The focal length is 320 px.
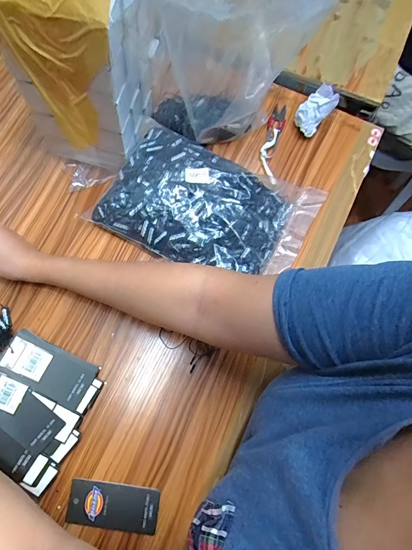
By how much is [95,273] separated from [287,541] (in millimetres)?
304

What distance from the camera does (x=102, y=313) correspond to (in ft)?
1.408

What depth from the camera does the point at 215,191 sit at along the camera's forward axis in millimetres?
441

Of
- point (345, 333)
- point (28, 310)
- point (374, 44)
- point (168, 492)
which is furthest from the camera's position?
point (374, 44)

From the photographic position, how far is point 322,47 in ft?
1.963

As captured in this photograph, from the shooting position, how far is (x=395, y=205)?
4.484ft

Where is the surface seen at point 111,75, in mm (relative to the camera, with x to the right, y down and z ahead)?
(-99, -200, 342)

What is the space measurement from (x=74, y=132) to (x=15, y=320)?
26.0 cm

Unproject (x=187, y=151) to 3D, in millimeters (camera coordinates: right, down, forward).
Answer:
(-29, -164, 458)

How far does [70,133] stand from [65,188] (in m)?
0.081

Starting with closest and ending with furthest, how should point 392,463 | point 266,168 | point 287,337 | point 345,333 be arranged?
point 392,463
point 345,333
point 287,337
point 266,168

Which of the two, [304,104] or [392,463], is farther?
[304,104]

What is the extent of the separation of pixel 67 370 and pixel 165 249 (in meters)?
0.206

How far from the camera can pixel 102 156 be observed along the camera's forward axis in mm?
473

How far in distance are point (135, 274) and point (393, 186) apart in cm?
159.0

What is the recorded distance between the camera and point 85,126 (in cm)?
41.0

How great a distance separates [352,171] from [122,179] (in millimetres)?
349

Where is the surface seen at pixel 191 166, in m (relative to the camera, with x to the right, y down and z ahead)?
(-0.023, -0.139, 0.444)

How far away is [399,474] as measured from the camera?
0.190 meters

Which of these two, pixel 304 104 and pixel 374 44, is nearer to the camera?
pixel 304 104

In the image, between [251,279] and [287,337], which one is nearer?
[287,337]

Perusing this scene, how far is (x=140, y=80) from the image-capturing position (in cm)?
44.3

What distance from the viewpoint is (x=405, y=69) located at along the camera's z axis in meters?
0.877
